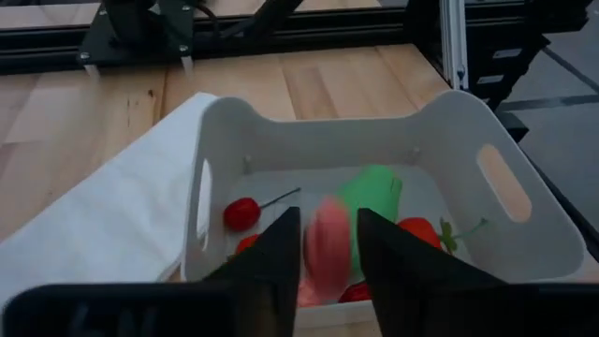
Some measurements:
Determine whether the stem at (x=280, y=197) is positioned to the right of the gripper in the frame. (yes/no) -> no
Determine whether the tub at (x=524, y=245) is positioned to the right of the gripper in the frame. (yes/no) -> yes
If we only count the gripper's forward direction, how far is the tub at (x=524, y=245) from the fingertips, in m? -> I'd say 0.058m.
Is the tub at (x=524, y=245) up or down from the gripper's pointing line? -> Shift down.
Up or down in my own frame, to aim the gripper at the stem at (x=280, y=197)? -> It's down in the gripper's frame.
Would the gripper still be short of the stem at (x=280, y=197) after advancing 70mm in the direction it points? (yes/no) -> yes
